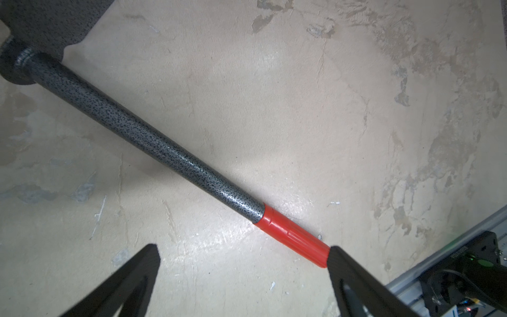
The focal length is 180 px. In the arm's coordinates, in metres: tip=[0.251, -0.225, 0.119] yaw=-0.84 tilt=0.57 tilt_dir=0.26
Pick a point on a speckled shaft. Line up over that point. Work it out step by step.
Speckled shaft: pixel (45, 69)
Where the gripper would land: (219, 207)
Error right in the image ≈ -0.133 m
Error up in the image ≈ 0.111 m
Image right, in the arm's axes = (cos(yaw), sin(yaw)) = (cos(-0.84), sin(-0.84)) = (0.667, -0.745)
Image up, in the arm's axes = (-sin(yaw), cos(yaw)) = (0.745, 0.667)
Move = error right · image right + error up · image up = -0.133 · (0.667, -0.745) + 0.111 · (0.745, 0.667) = (-0.006, 0.173) m
New position = tip + move = (0.251, -0.225) + (-0.006, 0.173) = (0.245, -0.052) m
Distance to move = √((-0.006)² + 0.173²) = 0.173 m
Lined up to begin with (within 0.02 m)? 0.173 ≥ 0.02, so no
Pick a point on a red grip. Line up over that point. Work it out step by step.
Red grip: pixel (275, 223)
Where the gripper would land: (219, 207)
Error right in the image ≈ 0.055 m
Error up in the image ≈ -0.013 m
Image right, in the arm's axes = (cos(yaw), sin(yaw)) = (cos(-0.84), sin(-0.84)) = (0.667, -0.745)
Image up, in the arm's axes = (-sin(yaw), cos(yaw)) = (0.745, 0.667)
Move = error right · image right + error up · image up = 0.055 · (0.667, -0.745) + (-0.013) · (0.745, 0.667) = (0.027, -0.050) m
New position = tip + move = (0.251, -0.225) + (0.027, -0.050) = (0.278, -0.275) m
Distance to move = √(0.027² + (-0.050)²) = 0.057 m
Lined up to begin with (within 0.02 m)? 0.057 ≥ 0.02, so no
